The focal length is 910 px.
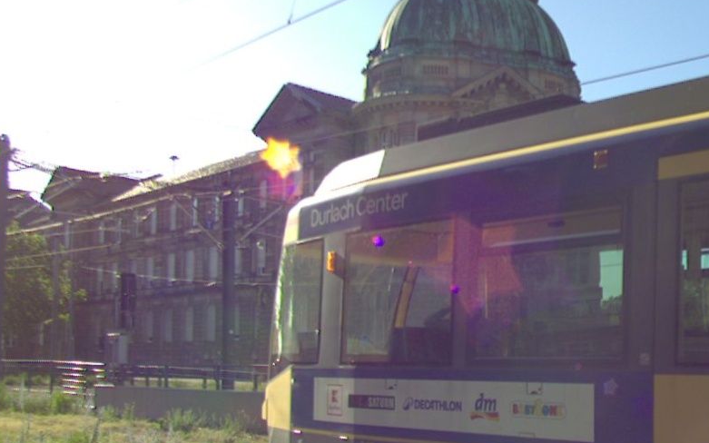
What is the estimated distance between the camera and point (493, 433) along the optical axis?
696 centimetres

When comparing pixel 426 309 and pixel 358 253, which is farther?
pixel 358 253

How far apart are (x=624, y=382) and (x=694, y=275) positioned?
2.88 feet

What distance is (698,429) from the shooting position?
554cm

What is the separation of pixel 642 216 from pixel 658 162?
830mm

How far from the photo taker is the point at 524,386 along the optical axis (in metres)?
6.80

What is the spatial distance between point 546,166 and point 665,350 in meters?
1.76

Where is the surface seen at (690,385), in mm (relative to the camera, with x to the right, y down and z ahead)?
(2214, 1035, 5646)

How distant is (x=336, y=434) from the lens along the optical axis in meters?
8.58

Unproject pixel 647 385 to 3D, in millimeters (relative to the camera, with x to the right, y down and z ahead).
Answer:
(2005, 1074, 5905)

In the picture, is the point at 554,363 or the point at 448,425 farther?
the point at 448,425

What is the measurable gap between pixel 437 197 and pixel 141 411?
13.5m

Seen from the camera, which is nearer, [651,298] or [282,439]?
[651,298]

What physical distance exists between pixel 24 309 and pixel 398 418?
256 ft

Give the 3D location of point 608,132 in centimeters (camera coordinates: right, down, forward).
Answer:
(185, -65, 647)

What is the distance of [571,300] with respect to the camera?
21.4 feet

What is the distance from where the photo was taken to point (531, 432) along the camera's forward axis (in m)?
6.65

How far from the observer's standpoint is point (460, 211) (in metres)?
7.71

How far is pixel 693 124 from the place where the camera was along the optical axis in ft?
19.5

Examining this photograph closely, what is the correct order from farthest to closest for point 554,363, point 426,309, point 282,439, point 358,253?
point 358,253, point 282,439, point 426,309, point 554,363

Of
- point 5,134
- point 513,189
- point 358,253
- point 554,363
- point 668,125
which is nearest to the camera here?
point 668,125

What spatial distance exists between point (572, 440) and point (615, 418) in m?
0.45

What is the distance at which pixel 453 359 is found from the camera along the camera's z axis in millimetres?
7450
